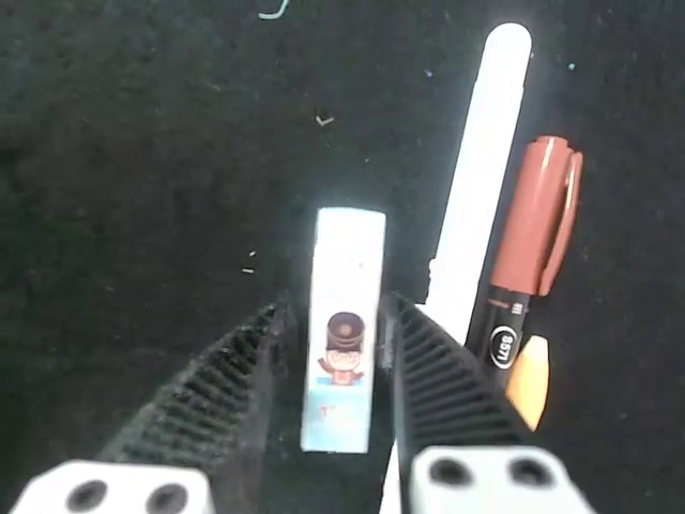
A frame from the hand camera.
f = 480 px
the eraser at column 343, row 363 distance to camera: 5 in
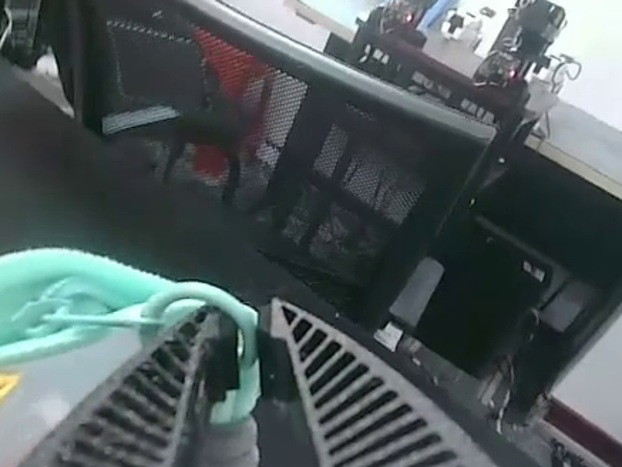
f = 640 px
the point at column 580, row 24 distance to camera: 73 in
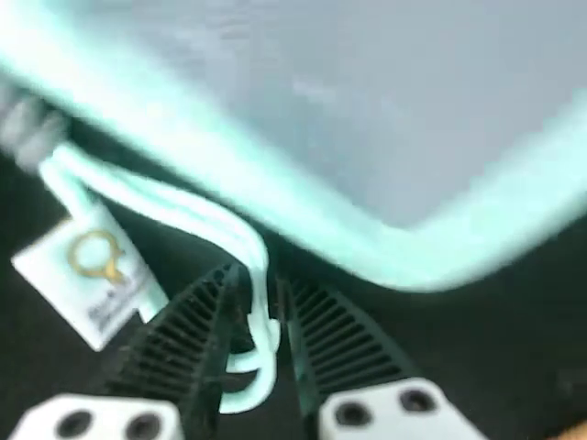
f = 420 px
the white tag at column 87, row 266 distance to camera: 5 in
